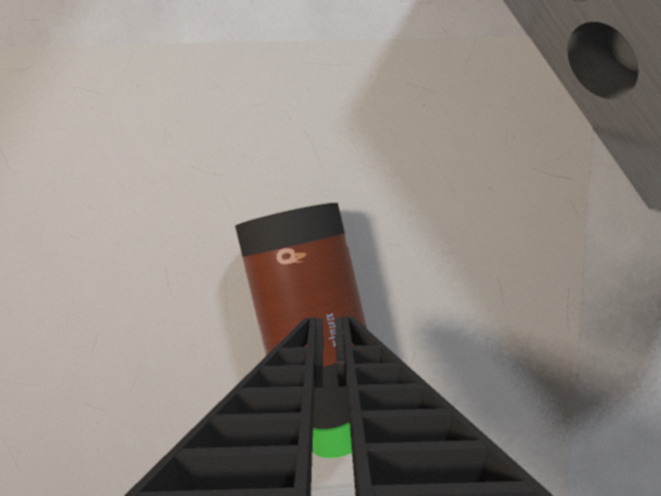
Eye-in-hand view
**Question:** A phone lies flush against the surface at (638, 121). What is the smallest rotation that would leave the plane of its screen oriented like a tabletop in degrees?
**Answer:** 90

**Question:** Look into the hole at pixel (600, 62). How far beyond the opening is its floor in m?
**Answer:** 0.019

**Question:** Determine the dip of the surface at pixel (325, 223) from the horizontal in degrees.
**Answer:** 49

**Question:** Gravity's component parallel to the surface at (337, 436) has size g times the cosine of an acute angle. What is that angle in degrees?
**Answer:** 83

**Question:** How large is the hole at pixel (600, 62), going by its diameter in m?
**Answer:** 0.036

